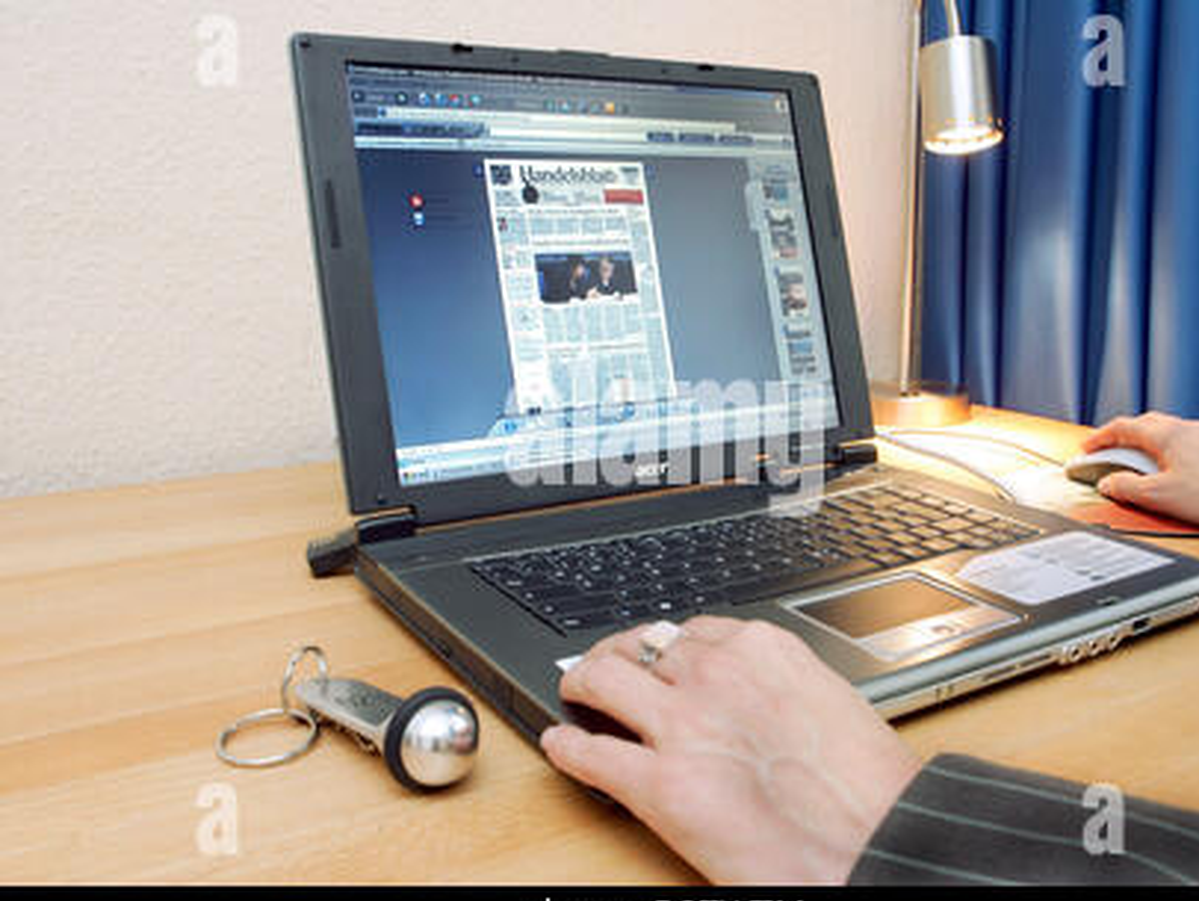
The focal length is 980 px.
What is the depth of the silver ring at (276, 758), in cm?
48.3
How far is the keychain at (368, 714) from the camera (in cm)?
42.5
